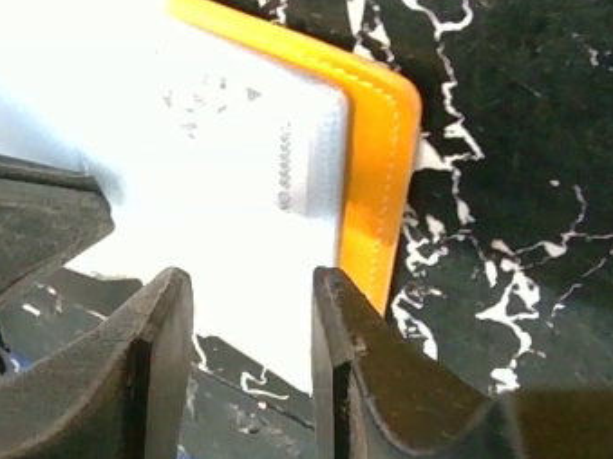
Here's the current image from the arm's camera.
**Question:** Which sits closer to the camera, the spot at x=599, y=29 or the spot at x=109, y=306, in this frame?
**Answer:** spot at x=599, y=29

**Question:** Am I right that the spot at x=270, y=320 is closer to the camera than the spot at x=302, y=105, or not?
**Answer:** No

**Question:** what depth is the spot at x=149, y=78 at
Report lengths in centimeters. A rough figure will do. Digits only.
**Answer:** 17

**Question:** Camera-to-spot at x=566, y=58 range? Report lengths in centimeters. A rough figure will do. Digits only.
**Answer:** 12

**Question:** How far into the scene is the spot at x=574, y=55, counting from the camera? Report lengths in centimeters. A rough figure will do. Digits only.
**Answer:** 12

